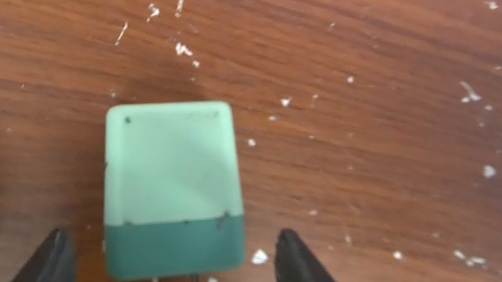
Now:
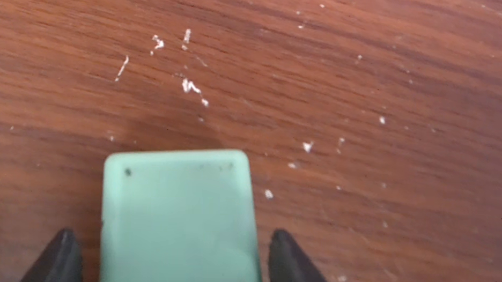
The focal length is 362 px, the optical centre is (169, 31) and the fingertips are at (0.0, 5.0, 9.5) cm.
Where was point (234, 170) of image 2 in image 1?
[219, 118]
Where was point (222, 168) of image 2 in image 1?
[208, 116]
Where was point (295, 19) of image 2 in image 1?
out of view
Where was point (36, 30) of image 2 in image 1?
out of view
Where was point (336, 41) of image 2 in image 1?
[312, 10]
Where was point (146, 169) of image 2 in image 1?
[143, 117]
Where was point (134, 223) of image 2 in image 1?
[134, 162]
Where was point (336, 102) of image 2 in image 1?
[311, 64]
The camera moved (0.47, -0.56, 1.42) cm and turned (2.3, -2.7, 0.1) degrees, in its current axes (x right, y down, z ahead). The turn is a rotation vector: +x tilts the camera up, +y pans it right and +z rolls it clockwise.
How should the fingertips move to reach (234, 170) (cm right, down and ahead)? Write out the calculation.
Same point in image 1: (219, 118)
Lens distortion: small
Without the rotation = (219, 118) rotated by (-2.3, 2.7, -0.1) degrees = (237, 134)
Parallax in y = 134 - 170 = -36 px
Pixels from centre = 134 - 31 = 103 px
Depth = (focal length · move down - pixels from centre · move ahead) / parallax = (362 · (-0.56) - 103 · 1.42) / (-36) = (-202.72 - 146.26) / (-36) = -348.98 / (-36) = 9.7 cm
Right of the camera ≈ 1.7 cm
Down from the camera ≈ 3.5 cm
Offset = (right, down, depth) - fingertips = (1.7, 3.5, 9.7) - (0.0, 5.0, 9.5) = (1.7, -1.5, 0.2) cm
Between the fingers? maybe
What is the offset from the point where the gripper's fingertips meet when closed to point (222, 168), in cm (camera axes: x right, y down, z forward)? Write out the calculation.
Same point in image 1: (208, 116)
Lens distortion: small, but non-square pixels can throw off triangulation
Depth ≈ 9.3 cm
Right of the camera ≈ 1.4 cm
Down from the camera ≈ 3.3 cm
Offset = (right, down, depth) - fingertips = (1.4, 3.3, 9.3) - (0.0, 5.0, 9.5) = (1.4, -1.7, -0.2) cm
Between the fingers? maybe
